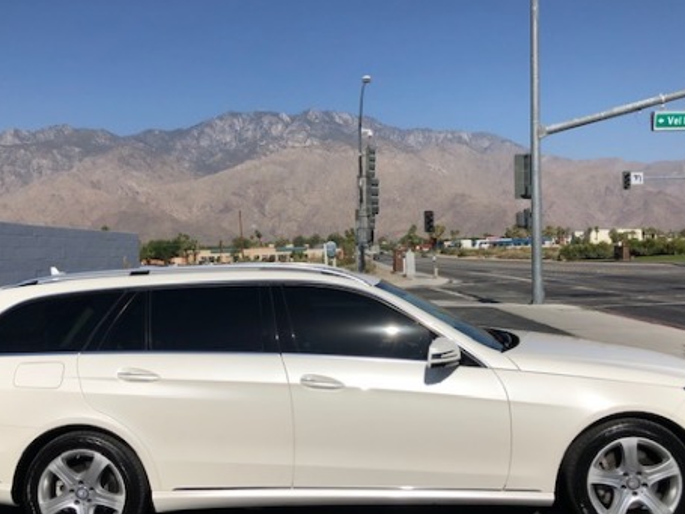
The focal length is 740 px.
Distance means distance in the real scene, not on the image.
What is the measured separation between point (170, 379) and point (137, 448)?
431 mm

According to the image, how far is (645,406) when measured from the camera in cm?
412

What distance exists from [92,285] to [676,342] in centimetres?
1014

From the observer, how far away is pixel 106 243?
17.2m

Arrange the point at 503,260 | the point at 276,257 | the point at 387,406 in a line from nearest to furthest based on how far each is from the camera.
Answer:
1. the point at 387,406
2. the point at 276,257
3. the point at 503,260

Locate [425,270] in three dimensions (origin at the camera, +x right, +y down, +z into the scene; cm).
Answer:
(559, 93, 4996)

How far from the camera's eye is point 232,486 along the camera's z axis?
4119 millimetres

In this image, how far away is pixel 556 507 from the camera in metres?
4.64

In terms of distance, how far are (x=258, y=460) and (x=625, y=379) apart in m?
2.13

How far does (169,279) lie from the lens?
452cm

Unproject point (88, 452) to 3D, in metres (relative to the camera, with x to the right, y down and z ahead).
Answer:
(-1.45, 1.12, 4.14)

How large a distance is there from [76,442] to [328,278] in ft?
5.69

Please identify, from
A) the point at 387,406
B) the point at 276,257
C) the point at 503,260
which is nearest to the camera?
the point at 387,406

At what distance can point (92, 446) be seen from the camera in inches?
163

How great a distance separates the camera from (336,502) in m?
4.13

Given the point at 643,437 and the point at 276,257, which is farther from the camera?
the point at 276,257

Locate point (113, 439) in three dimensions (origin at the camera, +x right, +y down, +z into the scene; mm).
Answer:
(-1312, 1044, 4169)

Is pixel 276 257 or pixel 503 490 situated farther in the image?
pixel 276 257

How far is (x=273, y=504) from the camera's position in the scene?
415 centimetres

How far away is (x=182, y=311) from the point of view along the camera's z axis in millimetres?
4403

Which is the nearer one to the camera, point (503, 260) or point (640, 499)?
point (640, 499)

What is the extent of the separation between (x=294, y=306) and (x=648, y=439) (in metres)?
2.14

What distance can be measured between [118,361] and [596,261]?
64.6m
